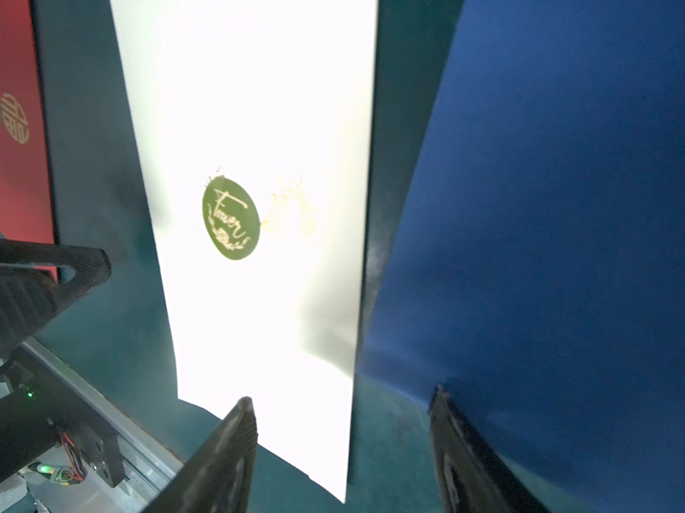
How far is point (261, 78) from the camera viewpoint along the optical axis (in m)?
0.09

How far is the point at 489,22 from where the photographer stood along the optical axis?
0.06m

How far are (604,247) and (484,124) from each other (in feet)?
0.12

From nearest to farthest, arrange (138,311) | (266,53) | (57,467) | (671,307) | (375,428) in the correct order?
(671,307)
(266,53)
(375,428)
(138,311)
(57,467)

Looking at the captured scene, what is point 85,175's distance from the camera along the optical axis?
0.489 feet

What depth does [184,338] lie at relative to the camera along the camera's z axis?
0.496 ft

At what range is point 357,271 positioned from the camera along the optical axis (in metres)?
0.09

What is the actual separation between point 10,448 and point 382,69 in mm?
389

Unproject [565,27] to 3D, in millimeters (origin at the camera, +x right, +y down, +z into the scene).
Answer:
(44, -42, 56)

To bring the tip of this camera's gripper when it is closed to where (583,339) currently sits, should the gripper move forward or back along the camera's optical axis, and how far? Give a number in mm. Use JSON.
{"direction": "back", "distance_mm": 25}

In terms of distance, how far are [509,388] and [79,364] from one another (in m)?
0.30

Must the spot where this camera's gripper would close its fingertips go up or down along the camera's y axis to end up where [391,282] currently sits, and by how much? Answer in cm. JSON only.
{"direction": "up", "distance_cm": 4.2}

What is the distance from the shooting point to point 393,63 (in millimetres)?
72

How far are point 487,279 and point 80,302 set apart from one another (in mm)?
252

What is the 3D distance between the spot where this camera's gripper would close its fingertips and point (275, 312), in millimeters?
43

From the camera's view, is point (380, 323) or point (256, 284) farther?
point (256, 284)

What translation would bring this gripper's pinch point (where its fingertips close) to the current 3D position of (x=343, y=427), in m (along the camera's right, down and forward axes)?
(0.001, 0.016, 0.022)

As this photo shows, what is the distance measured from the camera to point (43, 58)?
13.7cm

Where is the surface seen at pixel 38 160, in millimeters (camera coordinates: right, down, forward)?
(-179, -53, 165)

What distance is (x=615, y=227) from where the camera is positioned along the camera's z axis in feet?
0.20

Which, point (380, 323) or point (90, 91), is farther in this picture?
point (90, 91)

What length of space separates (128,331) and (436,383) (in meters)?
0.18

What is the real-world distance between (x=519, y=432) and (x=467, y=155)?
76mm

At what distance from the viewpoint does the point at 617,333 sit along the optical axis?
0.222ft

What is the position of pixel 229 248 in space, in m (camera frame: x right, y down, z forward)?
(-0.046, -0.003, 0.116)

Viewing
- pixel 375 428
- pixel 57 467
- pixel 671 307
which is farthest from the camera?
pixel 57 467

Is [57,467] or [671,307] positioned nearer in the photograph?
[671,307]
